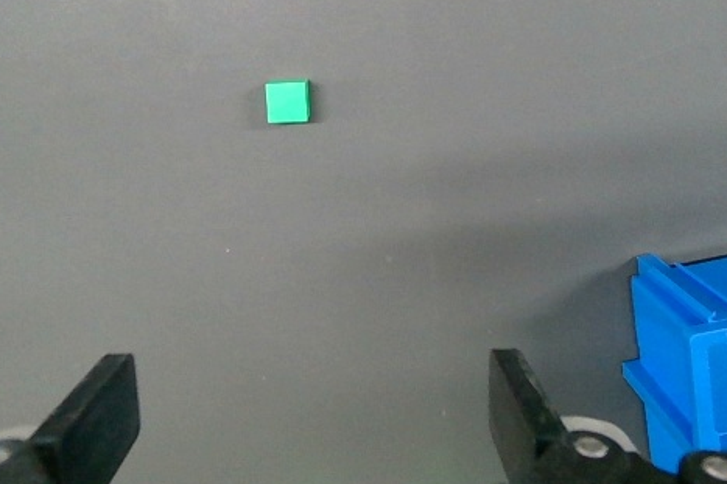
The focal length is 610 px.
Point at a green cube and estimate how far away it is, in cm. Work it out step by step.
Location: (288, 98)
Edge pixels: (267, 103), (309, 101)
Span in pixels = √((309 - 267)² + (103 - 101)²) = 42 px
Real span ≈ 3.8 cm
Distance from the camera = focal length · real span / span in pixels = 610 · 3.8 / 42 = 55.2 cm
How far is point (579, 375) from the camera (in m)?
0.624
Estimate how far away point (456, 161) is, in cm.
57.6
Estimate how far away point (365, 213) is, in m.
0.588
